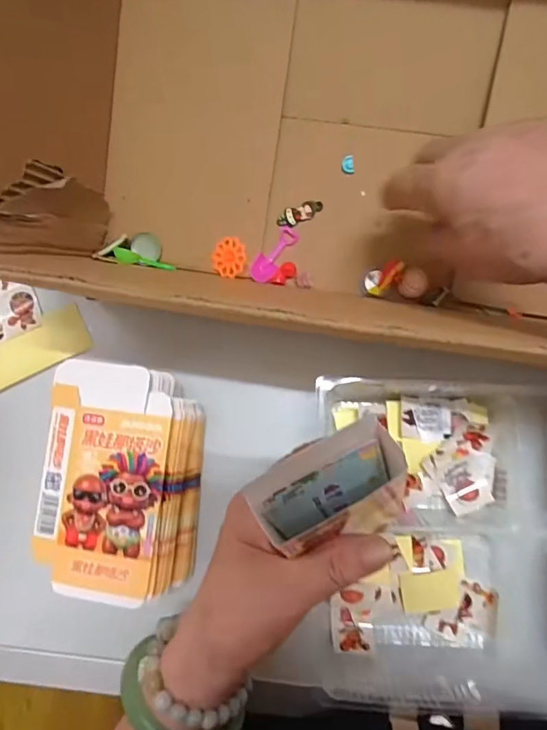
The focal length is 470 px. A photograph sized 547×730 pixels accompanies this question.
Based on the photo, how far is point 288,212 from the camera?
0.37 meters

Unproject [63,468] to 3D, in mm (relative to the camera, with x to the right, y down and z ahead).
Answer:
(-138, 68, 312)

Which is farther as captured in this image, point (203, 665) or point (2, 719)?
point (2, 719)

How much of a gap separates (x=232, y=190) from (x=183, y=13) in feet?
0.43

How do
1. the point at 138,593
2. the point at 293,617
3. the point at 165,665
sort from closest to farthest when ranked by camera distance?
the point at 293,617
the point at 165,665
the point at 138,593

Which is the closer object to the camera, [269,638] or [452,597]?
[269,638]

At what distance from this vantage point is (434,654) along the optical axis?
34.1cm

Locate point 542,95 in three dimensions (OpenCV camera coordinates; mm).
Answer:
(193, -193, 340)

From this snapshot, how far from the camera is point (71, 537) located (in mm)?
305

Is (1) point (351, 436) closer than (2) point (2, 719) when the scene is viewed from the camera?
Yes

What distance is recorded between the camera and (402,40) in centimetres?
34.8

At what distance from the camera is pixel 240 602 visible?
0.23 meters

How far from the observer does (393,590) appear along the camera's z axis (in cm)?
34.2

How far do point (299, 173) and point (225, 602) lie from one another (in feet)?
0.99

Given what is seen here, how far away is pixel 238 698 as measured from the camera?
10.44 inches

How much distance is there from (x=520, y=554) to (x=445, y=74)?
1.177ft

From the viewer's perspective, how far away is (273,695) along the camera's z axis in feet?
1.08

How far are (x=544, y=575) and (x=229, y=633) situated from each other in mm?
256

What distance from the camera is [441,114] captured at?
355 mm

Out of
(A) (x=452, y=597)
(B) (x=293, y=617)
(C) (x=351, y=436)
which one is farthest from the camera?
(A) (x=452, y=597)

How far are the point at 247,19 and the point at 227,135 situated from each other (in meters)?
0.08

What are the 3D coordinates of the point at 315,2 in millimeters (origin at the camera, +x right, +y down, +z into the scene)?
(31, -265, 348)

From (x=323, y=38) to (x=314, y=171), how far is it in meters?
0.09
